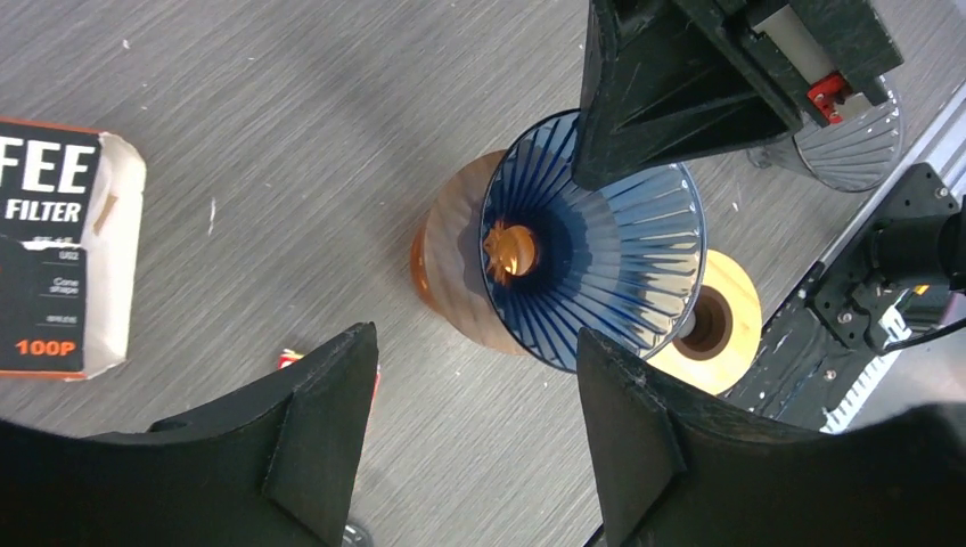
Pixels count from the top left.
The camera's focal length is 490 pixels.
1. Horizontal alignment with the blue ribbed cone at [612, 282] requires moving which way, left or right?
Right.
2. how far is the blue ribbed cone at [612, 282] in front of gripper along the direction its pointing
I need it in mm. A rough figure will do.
47 mm.
